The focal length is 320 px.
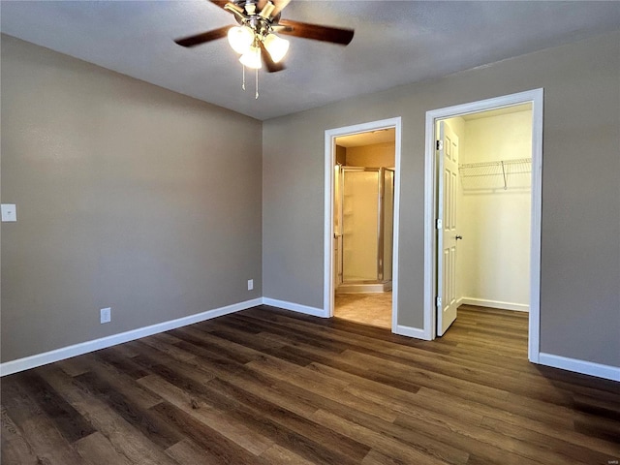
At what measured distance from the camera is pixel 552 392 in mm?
2062

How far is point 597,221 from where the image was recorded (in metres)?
2.26

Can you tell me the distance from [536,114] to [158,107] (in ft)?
10.9

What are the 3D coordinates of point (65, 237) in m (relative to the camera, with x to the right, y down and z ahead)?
(-1.96, 0.04, 2.54)

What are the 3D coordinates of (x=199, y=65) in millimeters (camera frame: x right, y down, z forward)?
(-930, -1401, 2658)

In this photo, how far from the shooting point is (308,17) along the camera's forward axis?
2037mm

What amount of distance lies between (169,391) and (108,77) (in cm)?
262

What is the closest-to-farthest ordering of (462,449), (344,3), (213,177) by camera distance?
1. (462,449)
2. (344,3)
3. (213,177)

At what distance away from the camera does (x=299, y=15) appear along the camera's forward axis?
2023 millimetres

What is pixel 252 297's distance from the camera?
4.15 meters

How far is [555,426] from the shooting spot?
1.72 metres

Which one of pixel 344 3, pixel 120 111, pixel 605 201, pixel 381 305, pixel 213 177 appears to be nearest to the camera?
pixel 344 3

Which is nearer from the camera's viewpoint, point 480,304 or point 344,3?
point 344,3

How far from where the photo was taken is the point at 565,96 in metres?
2.35

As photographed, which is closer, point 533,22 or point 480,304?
point 533,22

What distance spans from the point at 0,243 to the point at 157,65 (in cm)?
179

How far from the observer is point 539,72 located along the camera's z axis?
95.9 inches

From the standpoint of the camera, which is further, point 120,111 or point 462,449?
point 120,111

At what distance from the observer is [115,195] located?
2.84 metres

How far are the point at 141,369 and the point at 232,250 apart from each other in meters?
1.72

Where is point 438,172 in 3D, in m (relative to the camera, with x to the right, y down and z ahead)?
(1.21, -0.56, 3.00)

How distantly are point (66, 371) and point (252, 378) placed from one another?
1.40m

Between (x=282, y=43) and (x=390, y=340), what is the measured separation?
2576mm
